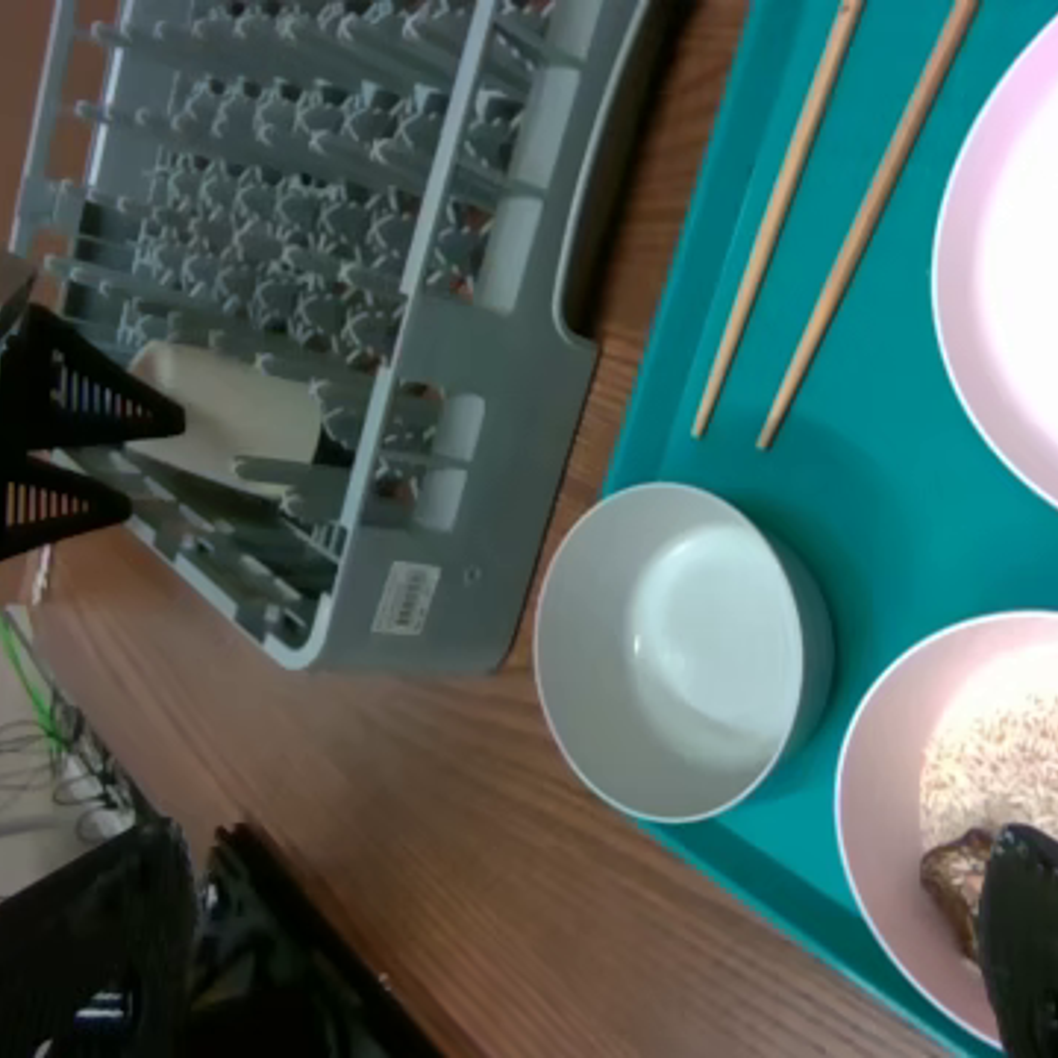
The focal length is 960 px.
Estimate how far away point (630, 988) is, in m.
0.399
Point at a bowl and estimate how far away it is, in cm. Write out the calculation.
Position in the image: (686, 630)
Edge pixels: (564, 545), (780, 761)
Size in pixels = sqrt((780 - 564)**2 + (761 - 545)**2) = 305 px
Physical size ~ 11.5 cm
Distance from the camera = focal length * physical size / size in pixels = 960 * 11.5 / 305 = 36.2 cm
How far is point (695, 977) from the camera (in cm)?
37.9
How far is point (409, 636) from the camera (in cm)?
41.6
